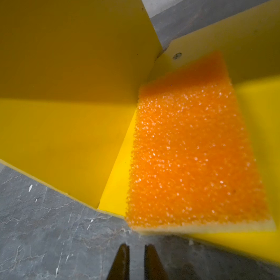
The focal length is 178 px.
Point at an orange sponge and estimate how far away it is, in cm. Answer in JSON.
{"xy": [191, 156], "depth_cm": 10.0}
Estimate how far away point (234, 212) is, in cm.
7.7
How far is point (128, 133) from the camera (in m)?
0.172
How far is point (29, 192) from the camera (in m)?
0.242
